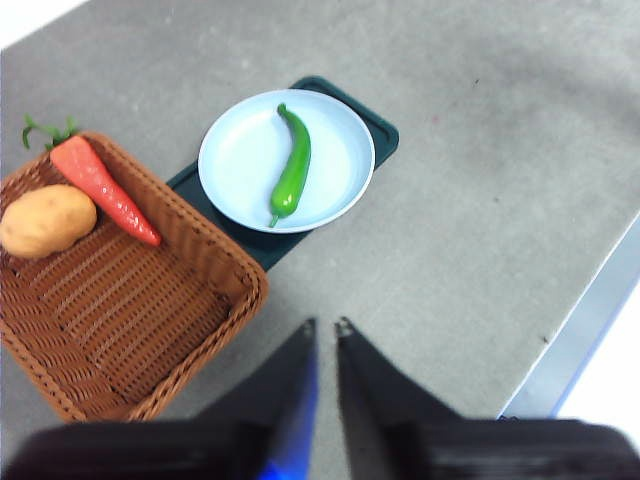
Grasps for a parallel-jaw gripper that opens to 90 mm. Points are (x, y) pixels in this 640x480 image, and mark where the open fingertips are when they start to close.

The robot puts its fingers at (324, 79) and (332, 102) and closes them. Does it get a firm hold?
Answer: No

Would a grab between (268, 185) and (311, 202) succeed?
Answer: Yes

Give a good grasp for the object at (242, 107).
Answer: [[278, 163], [320, 157]]

